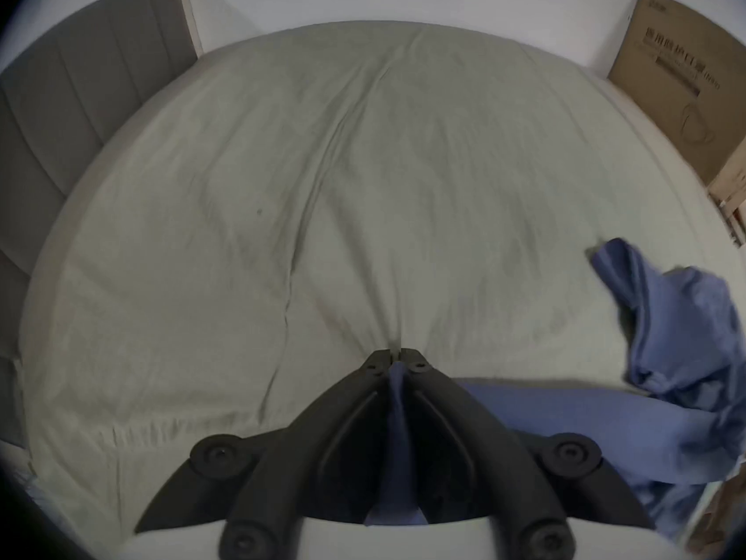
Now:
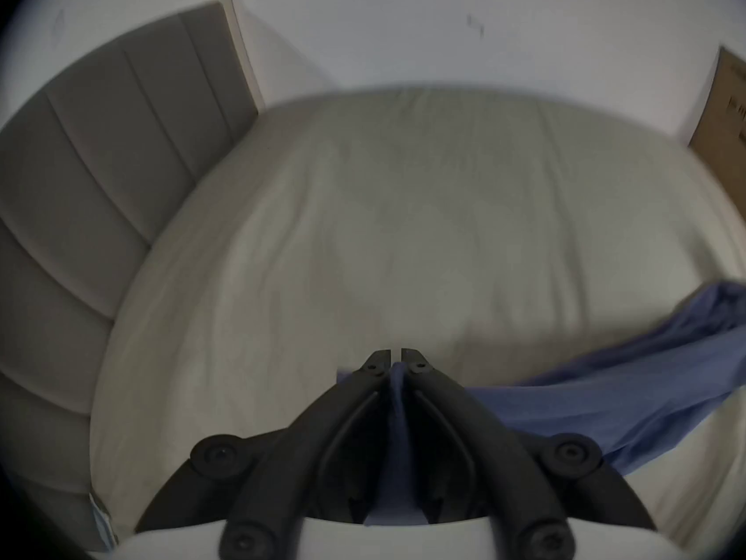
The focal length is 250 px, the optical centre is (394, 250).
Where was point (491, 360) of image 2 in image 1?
[283, 108]
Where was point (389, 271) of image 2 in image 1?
[243, 91]
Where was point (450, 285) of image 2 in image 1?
[275, 89]
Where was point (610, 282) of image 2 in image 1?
[408, 85]
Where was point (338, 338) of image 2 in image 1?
[202, 119]
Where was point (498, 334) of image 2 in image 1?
[294, 100]
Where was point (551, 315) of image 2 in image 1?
[339, 92]
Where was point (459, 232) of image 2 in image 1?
[295, 73]
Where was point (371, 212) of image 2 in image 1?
[247, 76]
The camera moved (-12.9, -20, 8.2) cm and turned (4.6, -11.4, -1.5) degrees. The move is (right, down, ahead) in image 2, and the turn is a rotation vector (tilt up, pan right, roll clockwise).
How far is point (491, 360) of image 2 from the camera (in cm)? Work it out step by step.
Same point in image 1: (283, 108)
Lens distortion: too large to triangulate
Estimated depth ≈ 15.3 cm
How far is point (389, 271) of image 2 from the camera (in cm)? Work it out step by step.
Same point in image 1: (243, 91)
Lens distortion: too large to triangulate
Estimated depth ≈ 20.3 cm
